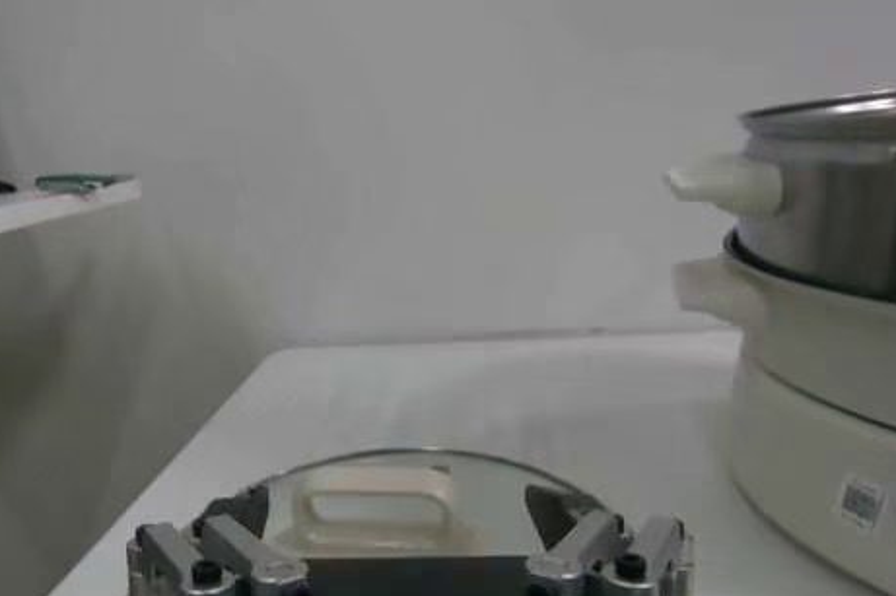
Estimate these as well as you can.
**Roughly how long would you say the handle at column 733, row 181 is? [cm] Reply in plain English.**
5.2 cm.

